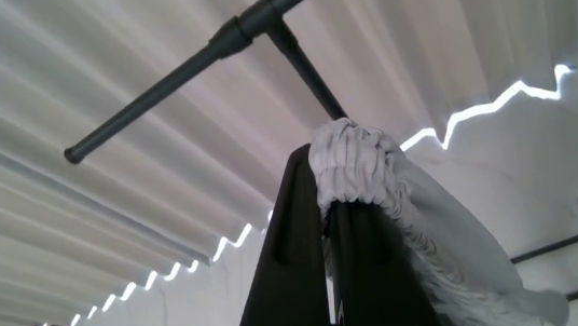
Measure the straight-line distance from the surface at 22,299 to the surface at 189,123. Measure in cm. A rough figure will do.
Looks like 167 centimetres.
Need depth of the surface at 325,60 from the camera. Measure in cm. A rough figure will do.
121 centimetres, roughly.
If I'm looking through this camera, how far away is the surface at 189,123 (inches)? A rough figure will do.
About 52 inches.
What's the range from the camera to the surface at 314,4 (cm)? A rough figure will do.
Its depth is about 105 centimetres.
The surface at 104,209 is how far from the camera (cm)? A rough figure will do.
The depth is 153 centimetres.
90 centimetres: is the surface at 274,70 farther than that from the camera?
yes
